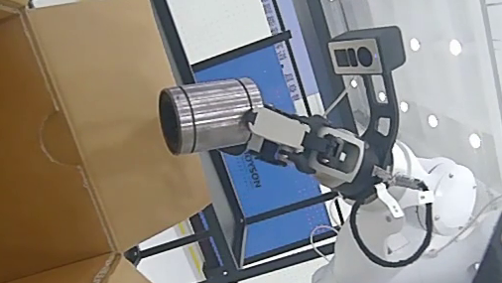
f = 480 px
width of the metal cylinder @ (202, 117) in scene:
5.3 centimeters
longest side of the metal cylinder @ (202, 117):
7.5 centimeters
